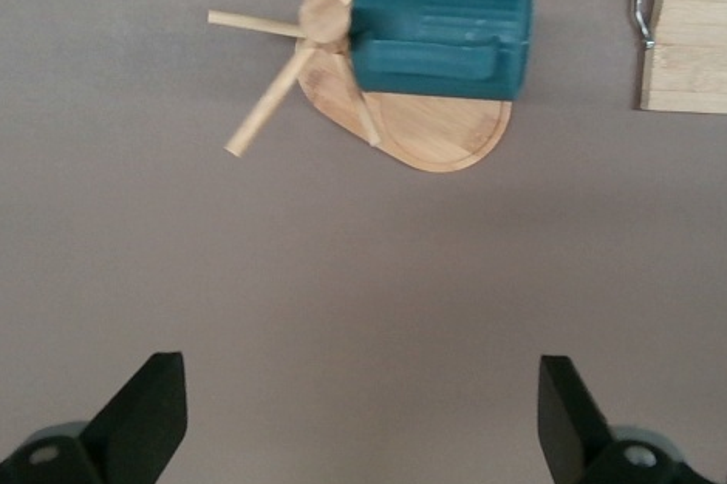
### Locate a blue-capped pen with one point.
No blue-capped pen in this image.

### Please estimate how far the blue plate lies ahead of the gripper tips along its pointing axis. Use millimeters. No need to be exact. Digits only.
No blue plate visible.

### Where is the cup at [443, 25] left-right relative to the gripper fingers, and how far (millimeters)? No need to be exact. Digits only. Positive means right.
35

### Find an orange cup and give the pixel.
Not found.

